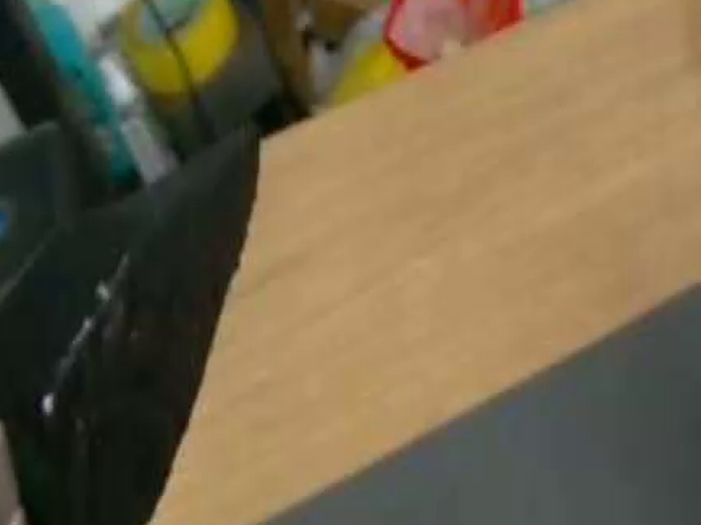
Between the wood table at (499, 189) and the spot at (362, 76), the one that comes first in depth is the wood table at (499, 189).
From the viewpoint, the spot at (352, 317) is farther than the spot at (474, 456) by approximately 8.2 cm.
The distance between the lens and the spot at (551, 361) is 50.9 cm.
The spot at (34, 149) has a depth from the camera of 60.7 cm.
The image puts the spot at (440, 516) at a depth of 48.2 cm.
